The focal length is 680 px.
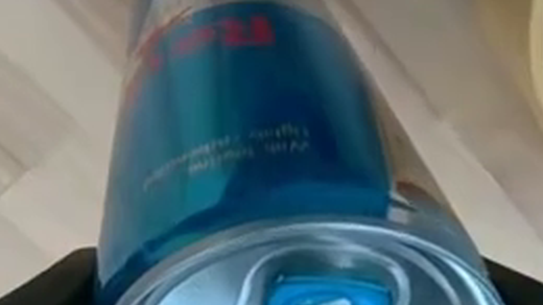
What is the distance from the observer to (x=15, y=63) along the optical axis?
215 millimetres

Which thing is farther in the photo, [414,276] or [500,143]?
[500,143]

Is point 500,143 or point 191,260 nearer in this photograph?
point 191,260

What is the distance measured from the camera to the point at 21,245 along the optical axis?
0.800 feet

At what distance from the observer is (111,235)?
0.083 metres

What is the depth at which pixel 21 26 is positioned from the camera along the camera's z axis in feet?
0.687

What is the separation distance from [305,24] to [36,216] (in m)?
0.160

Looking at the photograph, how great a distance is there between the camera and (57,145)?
22.8 cm

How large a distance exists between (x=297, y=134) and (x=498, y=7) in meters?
0.110

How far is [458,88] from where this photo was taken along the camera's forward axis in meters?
0.230

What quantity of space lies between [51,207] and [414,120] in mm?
131

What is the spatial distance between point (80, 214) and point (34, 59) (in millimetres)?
59

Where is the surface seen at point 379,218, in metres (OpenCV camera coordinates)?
(0.011, 0.007, 0.074)

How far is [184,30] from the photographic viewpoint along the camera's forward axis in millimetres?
114

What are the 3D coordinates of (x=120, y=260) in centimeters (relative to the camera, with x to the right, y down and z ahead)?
(-1.8, 1.2, 7.7)

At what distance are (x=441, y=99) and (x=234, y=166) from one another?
166mm

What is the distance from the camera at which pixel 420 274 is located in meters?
0.078

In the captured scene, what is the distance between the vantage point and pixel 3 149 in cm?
22.7

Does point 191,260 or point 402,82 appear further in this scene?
point 402,82

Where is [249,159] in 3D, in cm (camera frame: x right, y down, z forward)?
(-0.3, 0.1, 7.8)
